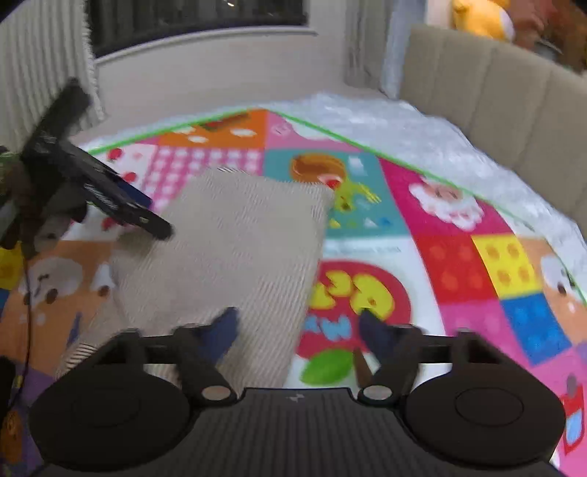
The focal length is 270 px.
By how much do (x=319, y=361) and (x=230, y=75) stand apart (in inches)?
62.41

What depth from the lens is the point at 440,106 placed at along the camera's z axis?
692 millimetres

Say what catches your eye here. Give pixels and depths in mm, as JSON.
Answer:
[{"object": "garment", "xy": [228, 257], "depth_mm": 250}]

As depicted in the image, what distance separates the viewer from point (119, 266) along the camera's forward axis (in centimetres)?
23.4

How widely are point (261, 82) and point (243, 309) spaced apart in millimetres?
1563

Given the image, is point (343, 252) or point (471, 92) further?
point (471, 92)

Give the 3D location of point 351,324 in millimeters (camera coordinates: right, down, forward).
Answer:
(52, 70, 241)

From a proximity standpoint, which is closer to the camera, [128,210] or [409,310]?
[128,210]

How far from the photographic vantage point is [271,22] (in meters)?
1.169

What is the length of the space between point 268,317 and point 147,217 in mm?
143

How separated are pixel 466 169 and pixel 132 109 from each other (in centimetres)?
162.3

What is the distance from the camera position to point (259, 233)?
0.270m

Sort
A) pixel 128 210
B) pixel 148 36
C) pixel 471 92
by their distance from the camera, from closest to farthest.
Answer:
pixel 128 210 < pixel 471 92 < pixel 148 36

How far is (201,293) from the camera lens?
0.223 meters

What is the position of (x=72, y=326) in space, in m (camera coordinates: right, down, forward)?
(-0.243, 0.085, 0.218)

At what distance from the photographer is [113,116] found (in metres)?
1.202

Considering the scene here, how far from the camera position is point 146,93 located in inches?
47.22

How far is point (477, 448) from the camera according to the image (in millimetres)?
33
